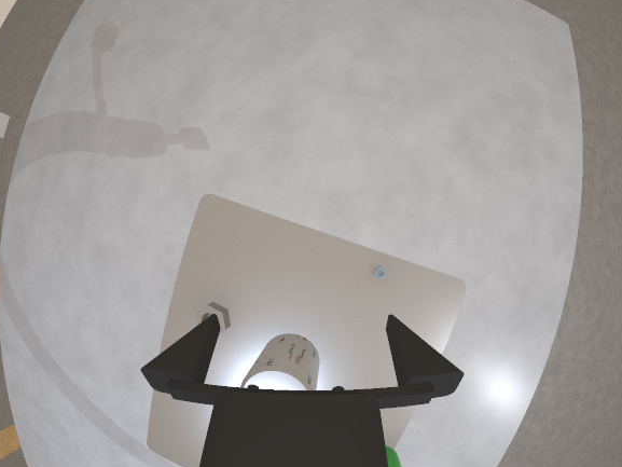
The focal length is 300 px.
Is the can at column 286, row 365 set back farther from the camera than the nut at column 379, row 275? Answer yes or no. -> no
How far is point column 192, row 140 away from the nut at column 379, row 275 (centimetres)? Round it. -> roughly 31 cm
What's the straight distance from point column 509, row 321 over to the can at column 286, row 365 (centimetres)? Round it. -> roughly 31 cm
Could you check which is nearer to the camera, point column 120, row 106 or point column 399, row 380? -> point column 399, row 380
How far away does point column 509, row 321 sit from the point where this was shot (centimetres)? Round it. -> roughly 35 cm
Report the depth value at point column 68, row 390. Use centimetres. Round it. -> roughly 40 cm
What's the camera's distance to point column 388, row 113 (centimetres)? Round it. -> roughly 37 cm
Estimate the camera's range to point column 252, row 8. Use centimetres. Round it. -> roughly 38 cm
